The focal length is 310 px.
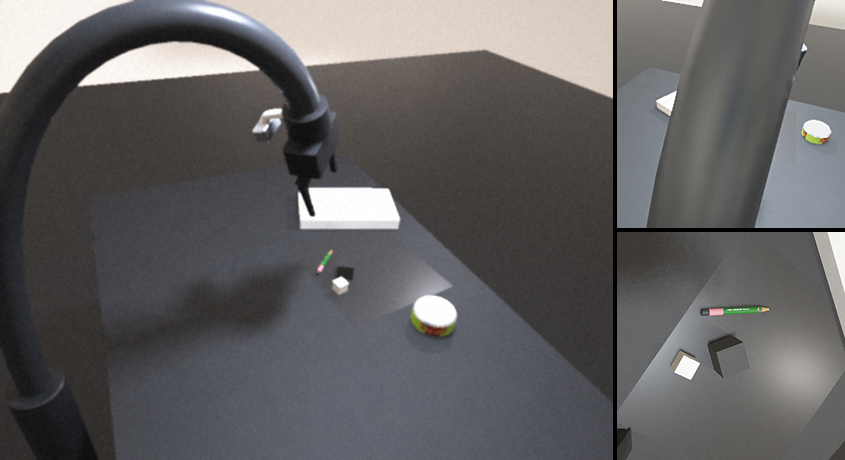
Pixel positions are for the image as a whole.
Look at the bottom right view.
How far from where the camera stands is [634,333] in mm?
361

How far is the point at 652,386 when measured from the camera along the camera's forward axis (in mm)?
385

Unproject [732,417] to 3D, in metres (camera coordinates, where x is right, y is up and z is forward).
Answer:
(0.002, -0.100, 0.440)

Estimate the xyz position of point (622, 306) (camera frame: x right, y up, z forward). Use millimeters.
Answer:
(-123, 45, 349)

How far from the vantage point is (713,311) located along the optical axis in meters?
0.382

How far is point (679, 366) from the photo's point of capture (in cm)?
36.7

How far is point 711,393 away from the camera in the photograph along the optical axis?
16.46 inches

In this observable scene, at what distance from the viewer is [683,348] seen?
0.388 metres

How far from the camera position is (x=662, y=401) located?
0.395 m

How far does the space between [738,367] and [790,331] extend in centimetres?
10.4

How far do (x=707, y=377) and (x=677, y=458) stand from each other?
0.121m

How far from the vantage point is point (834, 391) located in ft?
1.633
